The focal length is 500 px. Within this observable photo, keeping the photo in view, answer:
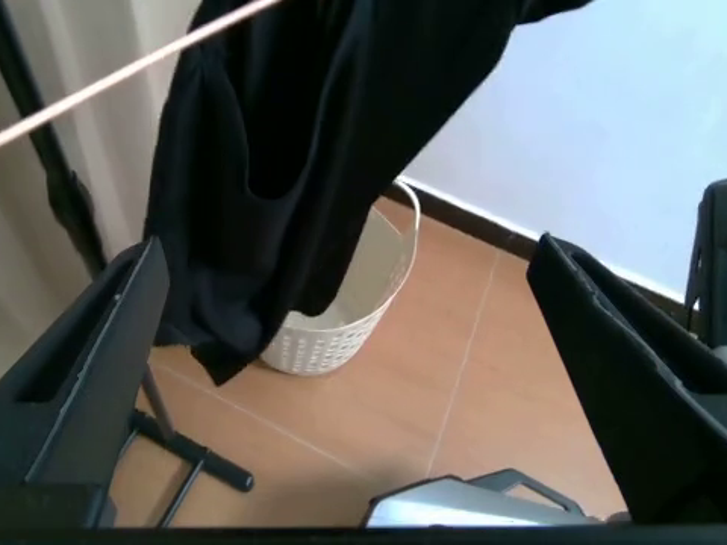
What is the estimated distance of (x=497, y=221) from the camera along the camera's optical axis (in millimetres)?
1609

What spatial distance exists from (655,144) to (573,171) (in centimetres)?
19.4

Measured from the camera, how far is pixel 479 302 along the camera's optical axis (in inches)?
60.23

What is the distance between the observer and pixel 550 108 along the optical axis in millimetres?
1284

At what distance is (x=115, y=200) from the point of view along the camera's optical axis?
0.82m

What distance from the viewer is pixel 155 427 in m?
1.08

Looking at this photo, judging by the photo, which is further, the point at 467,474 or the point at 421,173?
the point at 421,173

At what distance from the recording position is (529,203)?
151.2 centimetres

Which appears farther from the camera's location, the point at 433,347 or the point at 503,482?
the point at 433,347

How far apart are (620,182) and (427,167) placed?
525mm

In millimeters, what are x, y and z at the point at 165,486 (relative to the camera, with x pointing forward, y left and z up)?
(1032, 437, -473)

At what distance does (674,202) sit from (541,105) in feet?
1.42

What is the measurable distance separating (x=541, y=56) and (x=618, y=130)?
0.27 meters

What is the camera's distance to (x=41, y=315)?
78.7 centimetres

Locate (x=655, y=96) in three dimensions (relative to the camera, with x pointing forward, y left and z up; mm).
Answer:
(1179, -661, 404)

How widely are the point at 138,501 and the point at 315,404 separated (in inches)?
17.97

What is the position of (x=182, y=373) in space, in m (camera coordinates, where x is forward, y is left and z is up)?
(1.199, 0.462, -0.256)

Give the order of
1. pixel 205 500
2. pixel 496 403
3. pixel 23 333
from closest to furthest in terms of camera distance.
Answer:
pixel 23 333 → pixel 205 500 → pixel 496 403

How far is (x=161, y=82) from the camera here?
2.568 feet

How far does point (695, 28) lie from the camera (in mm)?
1052

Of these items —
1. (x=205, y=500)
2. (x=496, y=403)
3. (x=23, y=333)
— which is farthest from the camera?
(x=496, y=403)

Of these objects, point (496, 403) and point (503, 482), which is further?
point (496, 403)

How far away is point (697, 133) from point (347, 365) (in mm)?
1003
